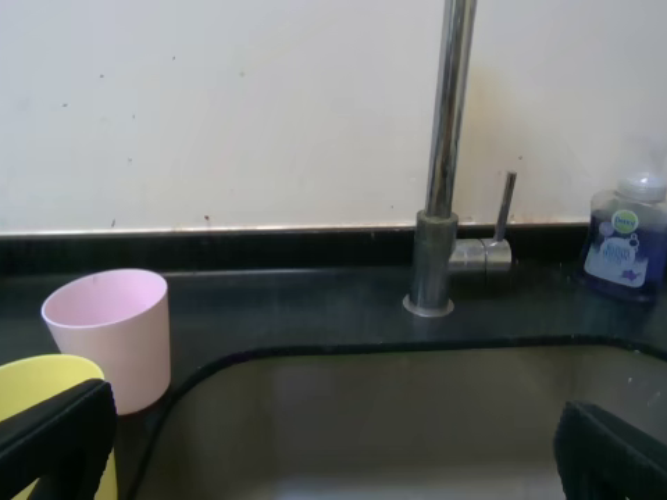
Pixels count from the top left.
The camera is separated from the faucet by 418 mm.
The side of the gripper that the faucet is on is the right.
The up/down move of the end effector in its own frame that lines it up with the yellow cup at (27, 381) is 102 mm down.
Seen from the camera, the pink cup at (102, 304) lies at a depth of 337 mm.
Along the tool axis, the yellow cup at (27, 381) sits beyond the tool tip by 112 mm.
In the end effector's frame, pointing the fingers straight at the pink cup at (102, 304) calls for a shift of 177 mm left and 116 mm down.
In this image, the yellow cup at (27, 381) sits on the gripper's left.
